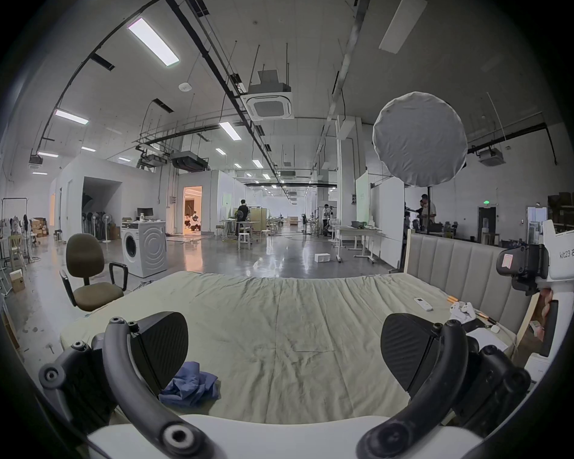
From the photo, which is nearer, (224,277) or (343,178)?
(224,277)

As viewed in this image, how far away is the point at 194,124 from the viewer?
5484 millimetres

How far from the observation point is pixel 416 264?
1.11 m

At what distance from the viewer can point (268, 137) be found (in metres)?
7.39

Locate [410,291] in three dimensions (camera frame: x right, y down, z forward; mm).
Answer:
(803, 405, 897)

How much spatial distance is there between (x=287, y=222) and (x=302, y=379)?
7204 mm

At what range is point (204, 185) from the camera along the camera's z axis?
6.88m

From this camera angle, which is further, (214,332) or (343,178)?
(343,178)

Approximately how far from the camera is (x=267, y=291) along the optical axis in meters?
1.01

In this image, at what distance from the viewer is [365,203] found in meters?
4.14

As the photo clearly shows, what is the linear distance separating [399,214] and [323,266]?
175.4 centimetres

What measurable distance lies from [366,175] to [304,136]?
4.50 m

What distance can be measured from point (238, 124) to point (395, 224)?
4885mm

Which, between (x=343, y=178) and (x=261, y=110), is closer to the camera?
(x=261, y=110)

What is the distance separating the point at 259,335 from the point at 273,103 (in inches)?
149.17

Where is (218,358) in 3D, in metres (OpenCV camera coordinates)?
(-0.221, 0.421, 0.432)

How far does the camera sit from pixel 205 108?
16.085 feet

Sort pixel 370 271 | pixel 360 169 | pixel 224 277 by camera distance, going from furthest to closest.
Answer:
pixel 360 169
pixel 370 271
pixel 224 277

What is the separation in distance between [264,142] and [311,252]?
601.0 centimetres

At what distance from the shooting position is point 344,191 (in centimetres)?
593.7

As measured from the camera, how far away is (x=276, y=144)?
769.9 cm

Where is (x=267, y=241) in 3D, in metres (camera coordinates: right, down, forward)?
(-0.682, 0.415, 6.090)

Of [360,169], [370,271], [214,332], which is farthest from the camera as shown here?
[360,169]
